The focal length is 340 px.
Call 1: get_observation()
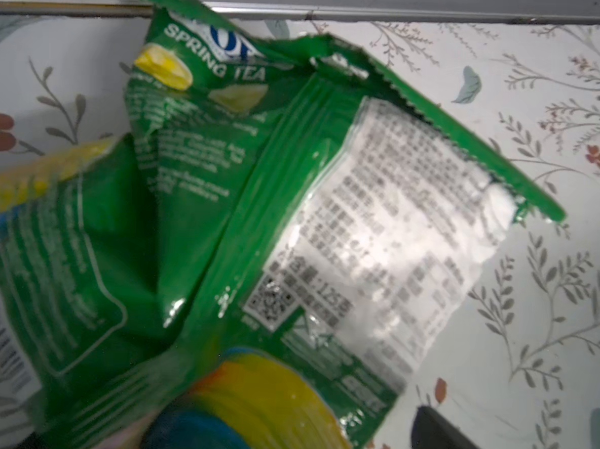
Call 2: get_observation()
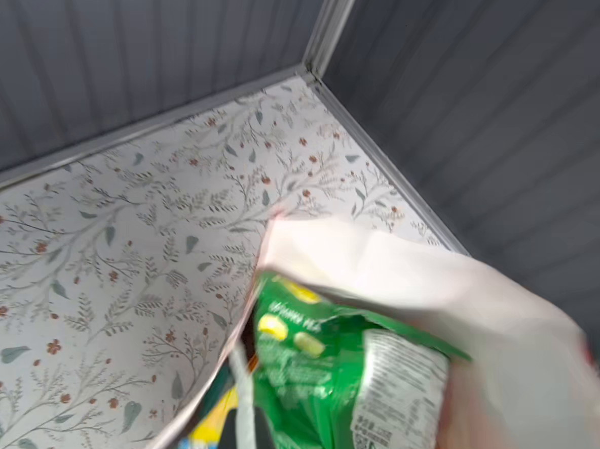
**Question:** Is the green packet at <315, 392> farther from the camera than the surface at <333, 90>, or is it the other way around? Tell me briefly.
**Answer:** That's the surface at <333, 90>.

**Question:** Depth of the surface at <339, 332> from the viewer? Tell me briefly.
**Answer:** Approximately 0.182 metres.

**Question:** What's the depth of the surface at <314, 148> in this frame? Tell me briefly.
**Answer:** I'd say 0.657 metres.

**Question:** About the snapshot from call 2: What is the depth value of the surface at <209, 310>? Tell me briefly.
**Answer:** Around 0.462 metres.

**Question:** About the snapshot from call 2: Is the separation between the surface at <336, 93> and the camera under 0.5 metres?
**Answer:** no

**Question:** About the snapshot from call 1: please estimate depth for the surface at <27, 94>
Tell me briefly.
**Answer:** Somewhere near 0.100 metres.

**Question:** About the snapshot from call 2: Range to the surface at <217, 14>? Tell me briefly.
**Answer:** Maybe 0.528 metres.

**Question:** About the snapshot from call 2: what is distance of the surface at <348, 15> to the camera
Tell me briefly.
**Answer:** Looks like 0.694 metres.

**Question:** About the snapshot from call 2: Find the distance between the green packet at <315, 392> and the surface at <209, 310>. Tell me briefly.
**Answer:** About 0.330 metres apart.

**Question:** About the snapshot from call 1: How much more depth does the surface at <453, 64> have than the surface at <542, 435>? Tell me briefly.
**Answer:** I'd say 0.035 metres.

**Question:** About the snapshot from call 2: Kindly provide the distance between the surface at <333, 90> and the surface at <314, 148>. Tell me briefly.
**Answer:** 0.212 metres or so.

